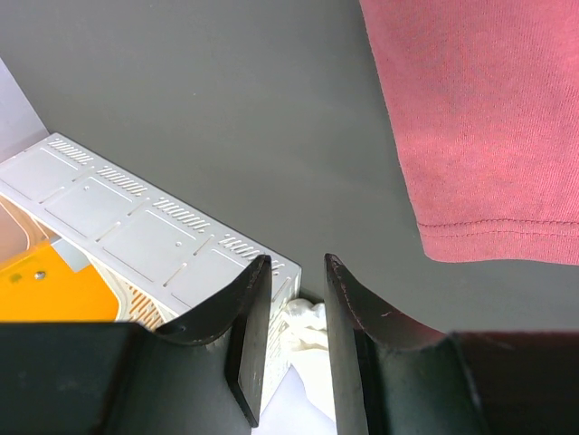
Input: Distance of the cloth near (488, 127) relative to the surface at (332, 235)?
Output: ~13.1 cm
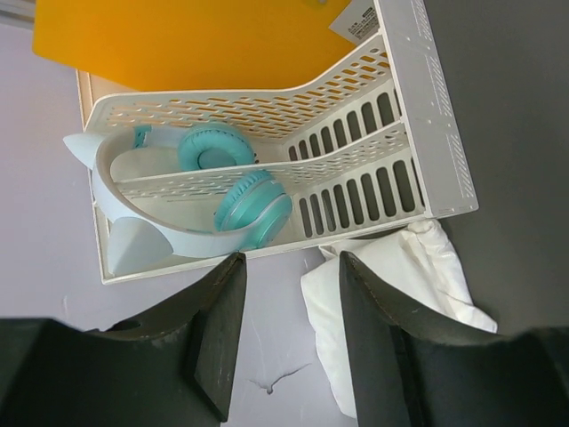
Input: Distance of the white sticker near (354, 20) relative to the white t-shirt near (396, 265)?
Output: ~23.7 cm
